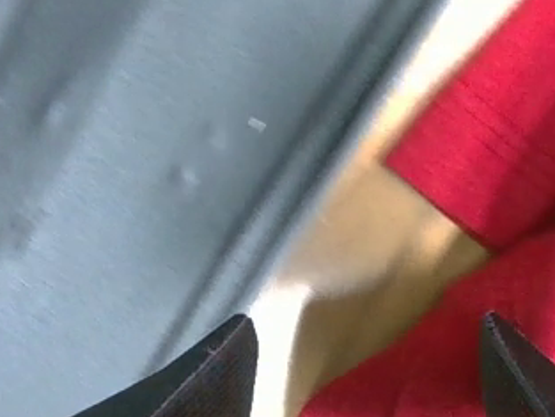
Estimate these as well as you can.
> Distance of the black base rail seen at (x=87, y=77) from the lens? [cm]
The depth is 15.7 cm.
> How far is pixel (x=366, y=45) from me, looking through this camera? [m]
Around 0.153 m.
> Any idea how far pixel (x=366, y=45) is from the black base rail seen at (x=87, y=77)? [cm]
Straight line: 6.0 cm.
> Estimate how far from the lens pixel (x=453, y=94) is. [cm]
Roughly 15.7 cm from the viewpoint.
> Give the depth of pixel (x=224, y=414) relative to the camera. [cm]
12.2 cm from the camera.
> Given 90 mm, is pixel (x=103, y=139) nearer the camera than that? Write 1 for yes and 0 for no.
0
